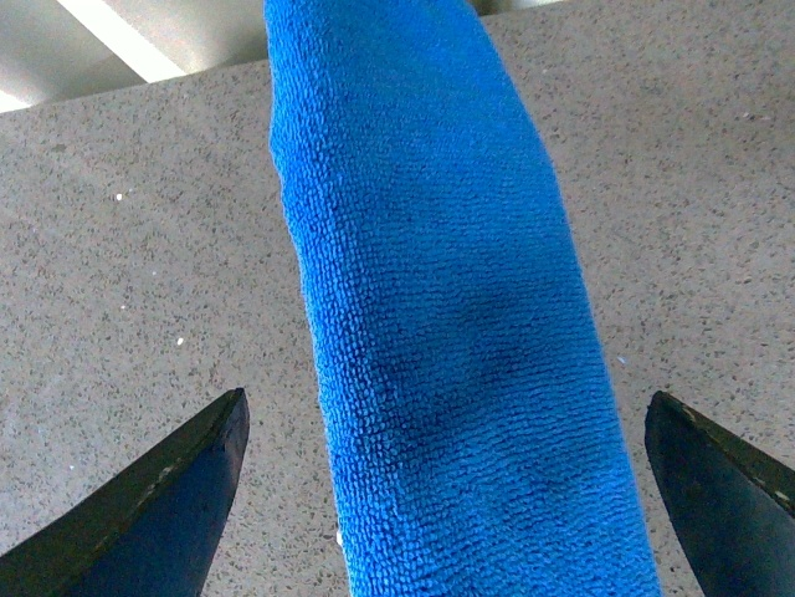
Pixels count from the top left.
Going by the hand-eye camera, the hand must shift toward the towel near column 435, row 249 up.
The axial distance from the jaws to the towel is 5.6 centimetres.
